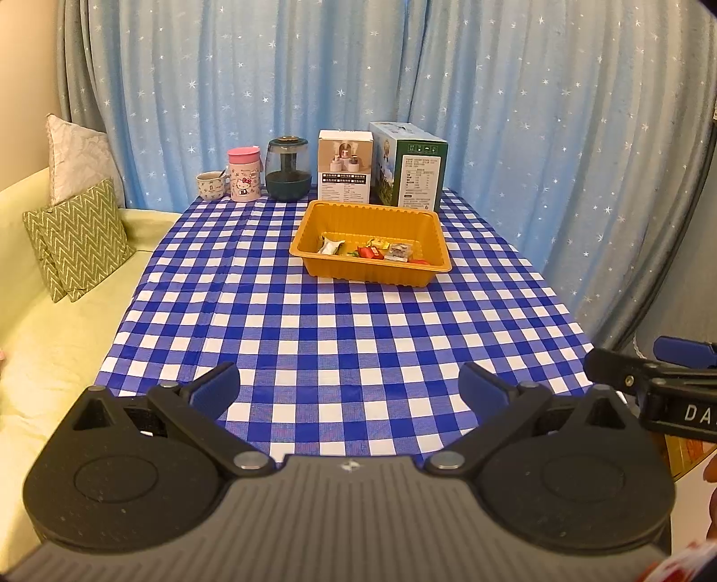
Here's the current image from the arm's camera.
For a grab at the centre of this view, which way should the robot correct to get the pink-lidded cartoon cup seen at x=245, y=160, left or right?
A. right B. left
B
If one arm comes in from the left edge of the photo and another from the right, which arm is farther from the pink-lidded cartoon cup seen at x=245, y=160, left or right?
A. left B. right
B
